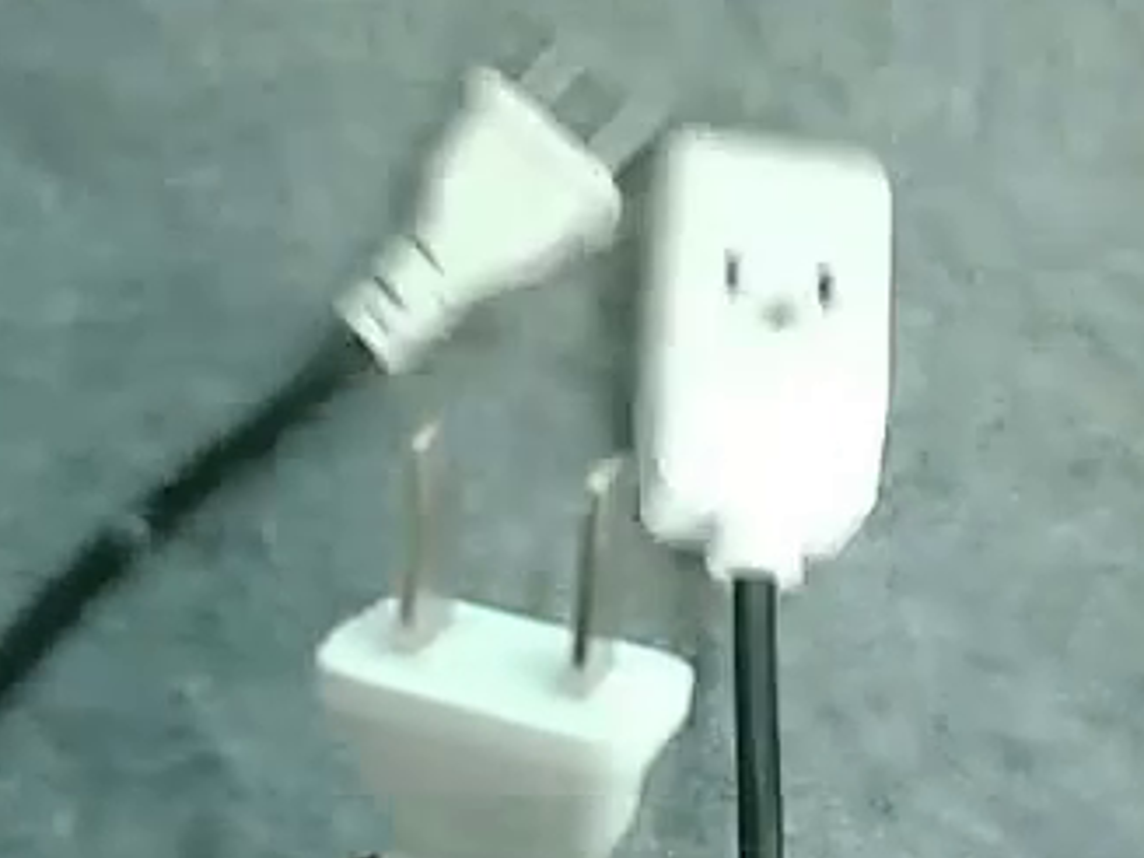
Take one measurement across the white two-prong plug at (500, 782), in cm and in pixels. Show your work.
True size ≈ 2.1 cm
Endpoints: (332, 720), (627, 829)
Size in the image = √((627 − 332)² + (829 − 720)²) = 314 px
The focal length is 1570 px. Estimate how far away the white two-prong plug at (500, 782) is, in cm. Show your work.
Depth = focal length × true size / size in the image = 1570 × 2.1 / 314 = 10.5 cm
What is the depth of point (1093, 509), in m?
0.216
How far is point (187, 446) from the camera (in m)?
0.201
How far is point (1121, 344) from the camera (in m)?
0.222
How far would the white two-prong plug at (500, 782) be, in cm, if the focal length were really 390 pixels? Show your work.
Depth = focal length × true size / size in the image = 390 × 2.1 / 314 = 2.6 cm
